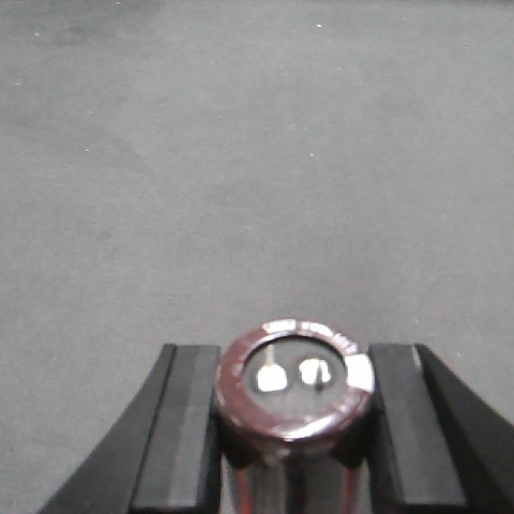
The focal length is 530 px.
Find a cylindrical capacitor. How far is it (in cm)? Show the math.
Location: (295, 382)
Edge pixels: (221, 416), (365, 416)
Size in pixels = 365 - 221 = 144 px
True size ≈ 2.6 cm
Distance = focal length * true size / size in pixels = 530 * 2.6 / 144 = 9.6 cm
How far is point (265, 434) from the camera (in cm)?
9.2
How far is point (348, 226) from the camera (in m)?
0.55
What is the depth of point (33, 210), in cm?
56.5
